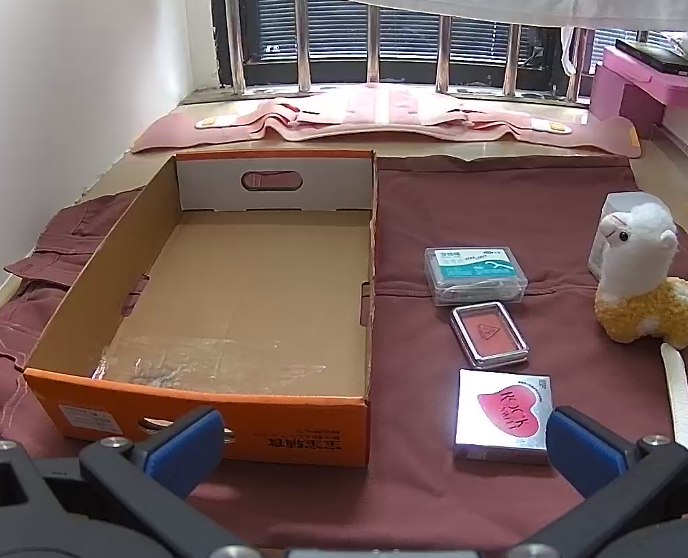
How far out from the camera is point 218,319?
16.99 inches

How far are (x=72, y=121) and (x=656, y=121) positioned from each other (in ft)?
3.102

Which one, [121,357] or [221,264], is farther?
[221,264]

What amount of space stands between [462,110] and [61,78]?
63.6cm

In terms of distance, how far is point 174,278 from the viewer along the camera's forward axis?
0.477 metres

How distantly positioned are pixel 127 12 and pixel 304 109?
1.183 feet

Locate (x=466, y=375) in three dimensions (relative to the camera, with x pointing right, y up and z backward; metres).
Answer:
(0.087, -0.069, -0.355)

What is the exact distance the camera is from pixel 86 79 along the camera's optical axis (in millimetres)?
640

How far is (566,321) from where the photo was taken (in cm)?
41.4

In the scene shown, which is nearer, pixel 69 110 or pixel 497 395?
pixel 497 395

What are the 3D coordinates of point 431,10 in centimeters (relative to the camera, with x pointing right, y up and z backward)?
(14.2, 46.6, -79.0)

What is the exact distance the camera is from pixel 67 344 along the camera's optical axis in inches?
13.47

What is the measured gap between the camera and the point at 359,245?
0.514m

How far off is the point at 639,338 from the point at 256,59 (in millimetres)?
929

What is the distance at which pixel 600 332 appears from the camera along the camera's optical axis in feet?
1.313

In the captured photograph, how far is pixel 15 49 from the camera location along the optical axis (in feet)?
1.545

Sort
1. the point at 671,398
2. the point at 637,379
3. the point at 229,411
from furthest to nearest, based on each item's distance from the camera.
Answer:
the point at 637,379 → the point at 671,398 → the point at 229,411

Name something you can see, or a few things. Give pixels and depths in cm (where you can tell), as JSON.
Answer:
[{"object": "clear floss case", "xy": [474, 274]}, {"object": "pink heart", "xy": [502, 416], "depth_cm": 32.2}, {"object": "plush alpaca", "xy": [646, 276], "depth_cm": 34.9}, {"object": "white nail file", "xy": [681, 396], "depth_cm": 32.2}, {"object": "empty orange cardboard box", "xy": [70, 323], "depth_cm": 34.9}, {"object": "red blush compact", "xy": [489, 335], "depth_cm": 39.7}]
